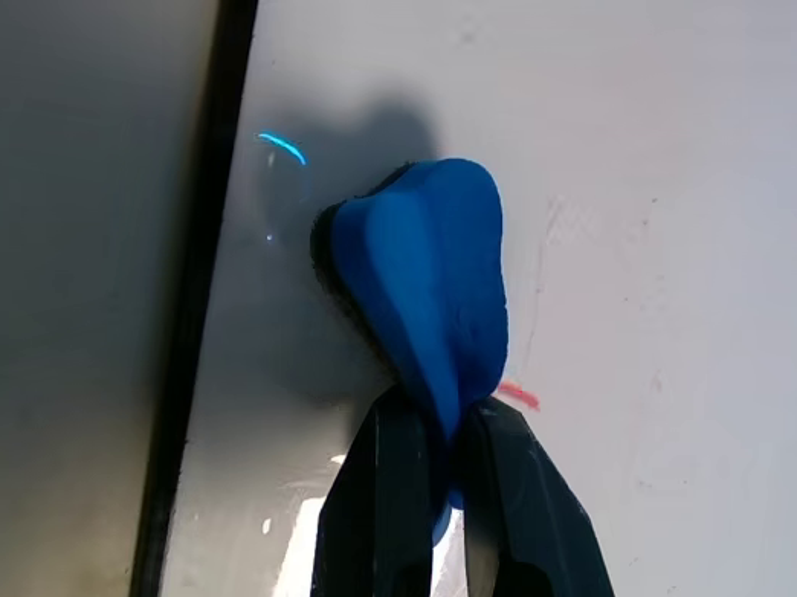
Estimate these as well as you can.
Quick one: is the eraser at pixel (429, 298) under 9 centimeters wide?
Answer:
yes
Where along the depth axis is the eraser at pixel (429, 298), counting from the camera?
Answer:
10.7 centimeters
